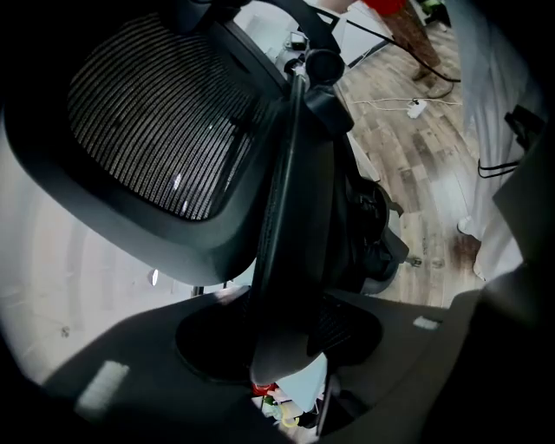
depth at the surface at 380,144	91.3 cm
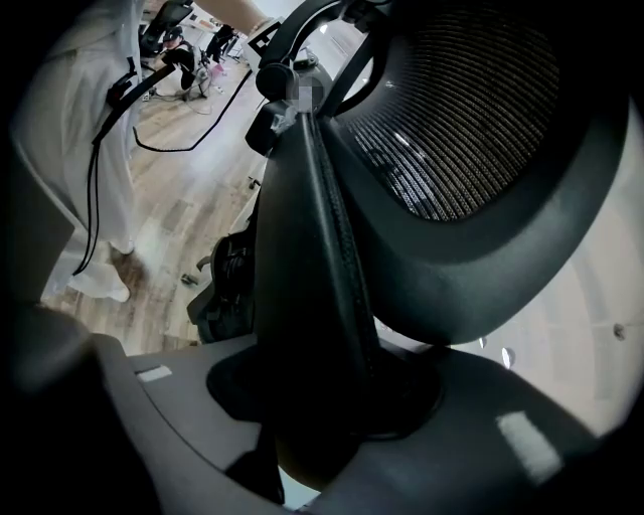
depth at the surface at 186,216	83.3 cm
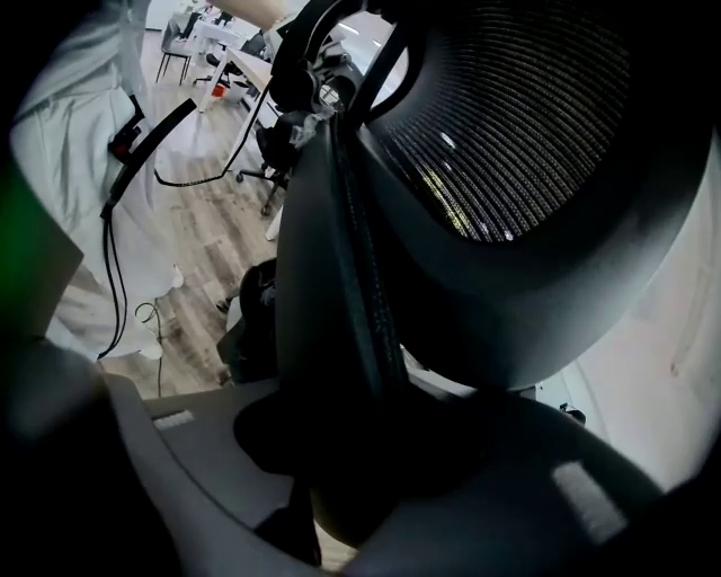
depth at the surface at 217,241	89.1 cm
